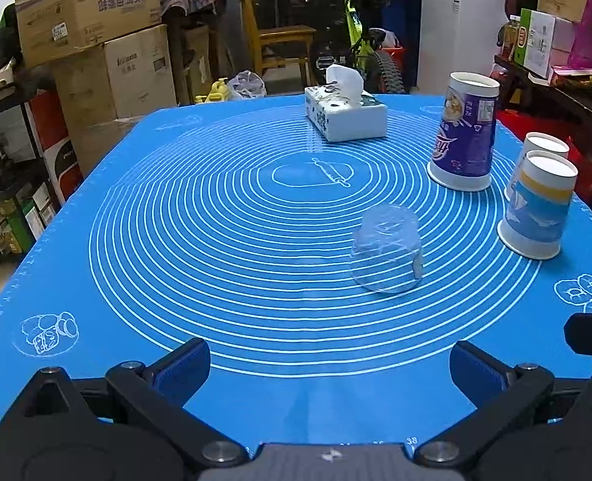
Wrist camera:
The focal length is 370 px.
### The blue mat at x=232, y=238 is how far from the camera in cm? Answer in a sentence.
The z-distance from the camera to the blue mat at x=232, y=238 is 35.5cm.

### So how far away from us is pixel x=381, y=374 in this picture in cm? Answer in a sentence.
The camera's distance to pixel x=381, y=374 comes out to 22.6cm.

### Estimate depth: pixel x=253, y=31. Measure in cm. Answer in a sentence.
The photo places pixel x=253, y=31 at a depth of 189.1cm.

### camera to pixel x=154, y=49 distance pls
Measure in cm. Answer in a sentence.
The estimated depth of pixel x=154, y=49 from the camera is 113.5cm.

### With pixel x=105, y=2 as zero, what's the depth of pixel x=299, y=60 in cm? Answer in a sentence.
The difference in camera distance, pixel x=299, y=60 minus pixel x=105, y=2, is 140.3cm.

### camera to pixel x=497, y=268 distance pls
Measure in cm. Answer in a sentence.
From the look of it, pixel x=497, y=268 is 29.2cm from the camera.

